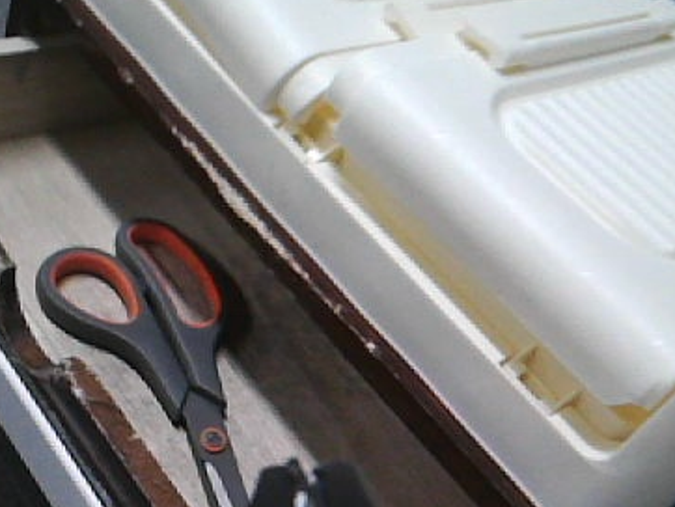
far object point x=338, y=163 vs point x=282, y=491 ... point x=338, y=163
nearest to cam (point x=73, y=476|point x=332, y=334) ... point x=73, y=476
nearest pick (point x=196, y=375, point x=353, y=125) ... point x=353, y=125
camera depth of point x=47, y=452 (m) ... 0.277
